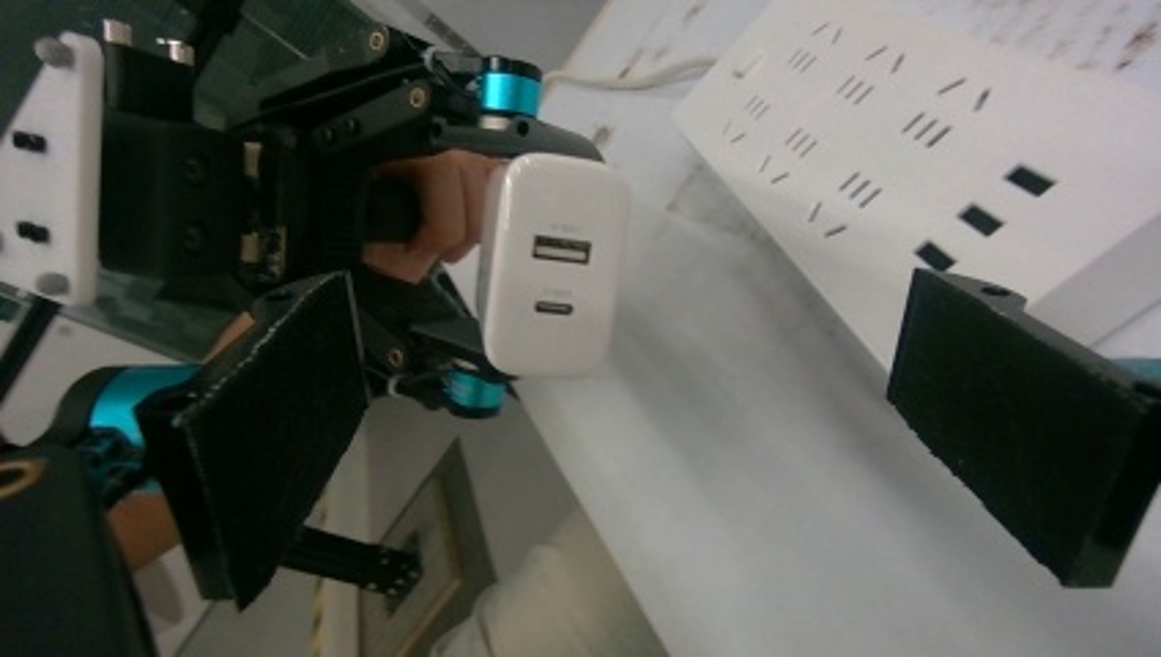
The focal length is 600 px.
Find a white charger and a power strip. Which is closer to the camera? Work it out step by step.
White charger: pixel (557, 198), depth ≈ 12.4 cm
Power strip: pixel (50, 149), depth ≈ 14.5 cm
Depths: 12.4 < 14.5
Closer: white charger
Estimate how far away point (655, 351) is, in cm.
28.2
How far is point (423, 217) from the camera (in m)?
0.235
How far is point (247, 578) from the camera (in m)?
0.067
